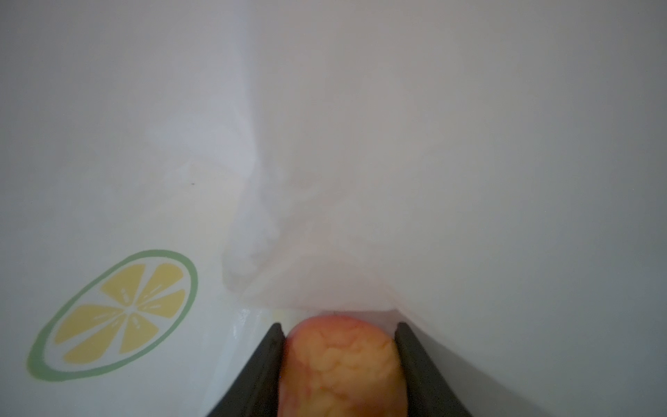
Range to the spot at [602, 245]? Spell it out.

seven centimetres

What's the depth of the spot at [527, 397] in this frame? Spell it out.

eight centimetres

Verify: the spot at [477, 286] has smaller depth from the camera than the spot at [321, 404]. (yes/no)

no

